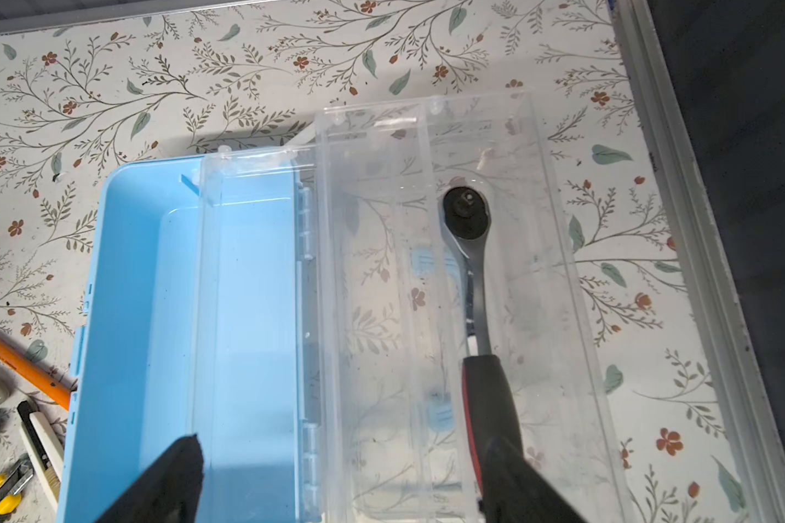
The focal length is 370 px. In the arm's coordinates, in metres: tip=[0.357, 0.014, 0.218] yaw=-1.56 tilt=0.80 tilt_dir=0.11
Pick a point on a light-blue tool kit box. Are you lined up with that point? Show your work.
Light-blue tool kit box: pixel (274, 332)
Spot straight below the gripper: (366, 407)
Error right in the picture ≈ -0.074 m
Error up in the picture ≈ 0.056 m
Picture right, in the arm's axes = (cos(yaw), sin(yaw)) = (cos(-1.56), sin(-1.56)) = (0.011, -1.000)
Picture up, in the arm's axes = (-sin(yaw), cos(yaw)) = (1.000, 0.011)
Move = error right × picture right + error up × picture up = -0.074 × (0.011, -1.000) + 0.056 × (1.000, 0.011) = (0.055, 0.075) m
New position = tip + move = (0.357, 0.014) + (0.055, 0.075) = (0.412, 0.089) m
Length of the move = √(0.055² + 0.075²) = 0.093 m
Lined up (within 0.02 m)? 0.093 ≥ 0.02, so no
